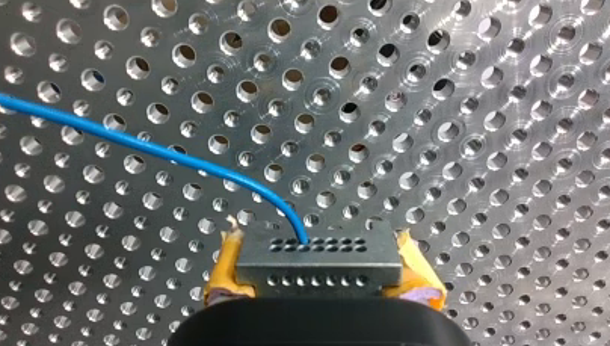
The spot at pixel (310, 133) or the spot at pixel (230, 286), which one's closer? The spot at pixel (230, 286) is the nearer one.
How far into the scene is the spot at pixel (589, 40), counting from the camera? The spot at pixel (589, 40) sits about 18.4 cm away.
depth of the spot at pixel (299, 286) Roughly 11.4 cm.
